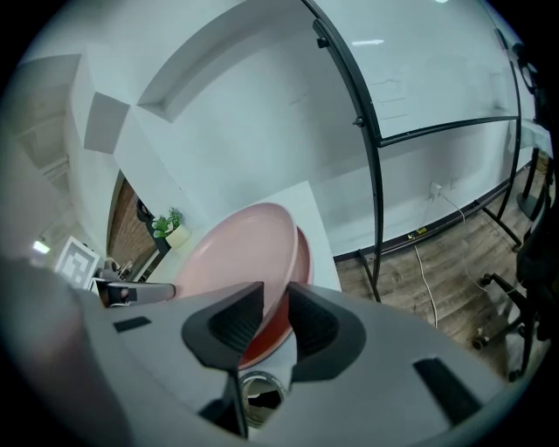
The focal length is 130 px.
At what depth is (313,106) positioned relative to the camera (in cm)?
44.1

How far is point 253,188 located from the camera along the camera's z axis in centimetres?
68.0

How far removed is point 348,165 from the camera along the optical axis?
1.847ft

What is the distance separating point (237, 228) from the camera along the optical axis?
0.228m

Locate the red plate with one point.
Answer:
[265,336]

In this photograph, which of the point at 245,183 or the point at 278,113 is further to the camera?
the point at 245,183

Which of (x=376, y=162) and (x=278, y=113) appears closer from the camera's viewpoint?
(x=376, y=162)

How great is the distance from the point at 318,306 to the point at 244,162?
0.660m

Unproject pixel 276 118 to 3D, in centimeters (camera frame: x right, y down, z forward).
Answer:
(-1.2, -42.8, 48.4)

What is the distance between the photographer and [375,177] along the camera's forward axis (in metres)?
0.292

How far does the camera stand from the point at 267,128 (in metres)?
0.512

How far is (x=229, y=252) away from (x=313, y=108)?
606mm

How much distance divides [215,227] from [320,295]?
0.230m

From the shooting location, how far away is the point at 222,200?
0.739 meters

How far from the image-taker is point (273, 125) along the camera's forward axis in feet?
1.649

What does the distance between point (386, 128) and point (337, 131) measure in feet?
1.025

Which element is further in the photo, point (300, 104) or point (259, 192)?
point (259, 192)

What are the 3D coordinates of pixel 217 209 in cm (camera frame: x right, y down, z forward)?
(-38.1, -5.5, 77.9)
